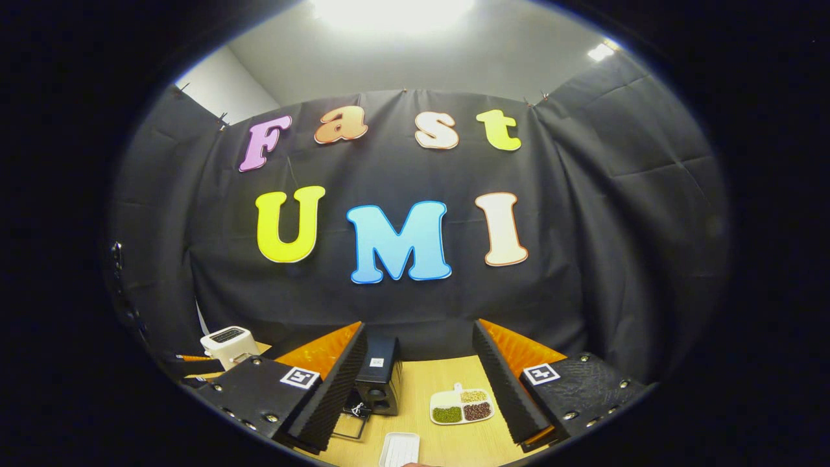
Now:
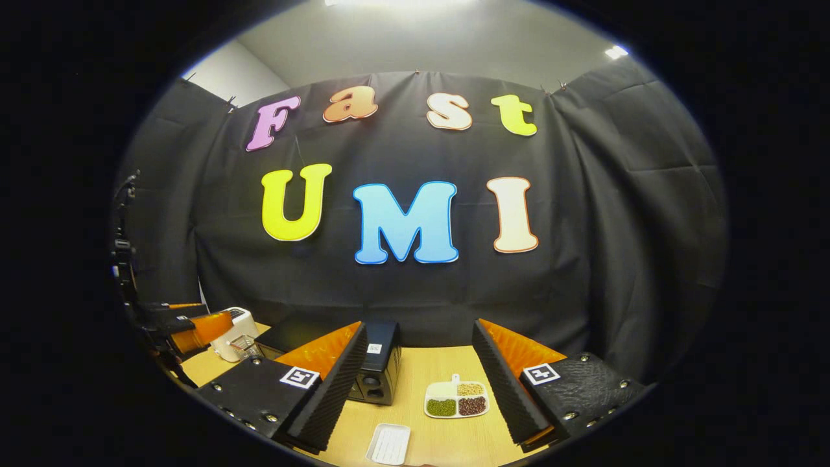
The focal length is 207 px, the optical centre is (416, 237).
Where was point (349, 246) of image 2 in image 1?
[345, 266]
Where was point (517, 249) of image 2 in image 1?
[508, 262]
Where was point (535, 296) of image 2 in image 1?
[528, 305]
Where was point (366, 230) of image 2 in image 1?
[361, 251]
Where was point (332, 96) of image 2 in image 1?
[323, 117]
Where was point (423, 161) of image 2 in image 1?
[413, 181]
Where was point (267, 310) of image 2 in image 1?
[267, 330]
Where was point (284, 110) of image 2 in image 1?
[276, 130]
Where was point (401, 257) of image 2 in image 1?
[396, 275]
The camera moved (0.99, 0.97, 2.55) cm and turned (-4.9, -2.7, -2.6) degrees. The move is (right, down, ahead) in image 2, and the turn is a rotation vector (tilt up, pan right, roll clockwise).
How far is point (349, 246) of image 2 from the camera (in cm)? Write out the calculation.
Match in image 1: (345, 266)
Lens distortion: small
Without the rotation = (345, 266) rotated by (4.9, 2.7, 2.6) degrees = (355, 245)
Parallax in x = 355 - 349 = 6 px, too small to triangulate
Estimated depth ~ 66.4 cm
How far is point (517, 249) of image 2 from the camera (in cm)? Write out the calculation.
Match in image 1: (508, 262)
Lens distortion: too large to triangulate
Estimated depth ~ 66.4 cm
